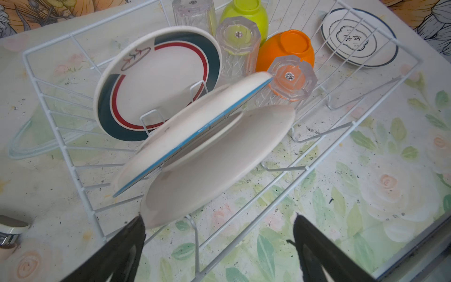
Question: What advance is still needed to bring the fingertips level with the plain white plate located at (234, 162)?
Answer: 0.019 m

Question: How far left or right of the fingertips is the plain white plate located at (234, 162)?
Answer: 0.010 m right

